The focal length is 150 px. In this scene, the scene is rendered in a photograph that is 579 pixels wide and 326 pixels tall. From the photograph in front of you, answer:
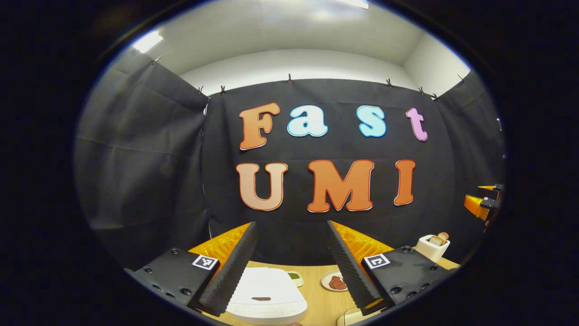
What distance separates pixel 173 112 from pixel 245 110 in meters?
0.512

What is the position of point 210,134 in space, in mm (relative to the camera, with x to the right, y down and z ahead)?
(-586, -266, 937)

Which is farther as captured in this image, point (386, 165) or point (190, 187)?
point (190, 187)

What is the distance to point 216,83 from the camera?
1033 mm

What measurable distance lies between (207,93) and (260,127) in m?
0.789

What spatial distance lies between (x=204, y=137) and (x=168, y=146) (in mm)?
353

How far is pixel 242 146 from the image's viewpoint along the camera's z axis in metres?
0.882

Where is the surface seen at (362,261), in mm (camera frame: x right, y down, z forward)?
(46, 68, 63)

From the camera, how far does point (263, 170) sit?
0.826 metres

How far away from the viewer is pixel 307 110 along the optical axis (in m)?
0.808

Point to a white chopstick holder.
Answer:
(432, 246)

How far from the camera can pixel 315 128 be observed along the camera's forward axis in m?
0.781

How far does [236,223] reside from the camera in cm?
87.3

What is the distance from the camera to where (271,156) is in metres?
0.824

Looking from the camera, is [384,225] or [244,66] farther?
[244,66]

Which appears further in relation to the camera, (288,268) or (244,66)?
(244,66)

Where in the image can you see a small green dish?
[295, 277]

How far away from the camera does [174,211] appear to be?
59.7cm

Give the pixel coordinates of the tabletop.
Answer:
(321,301)

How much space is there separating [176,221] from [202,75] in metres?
1.557

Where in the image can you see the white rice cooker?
(267, 292)
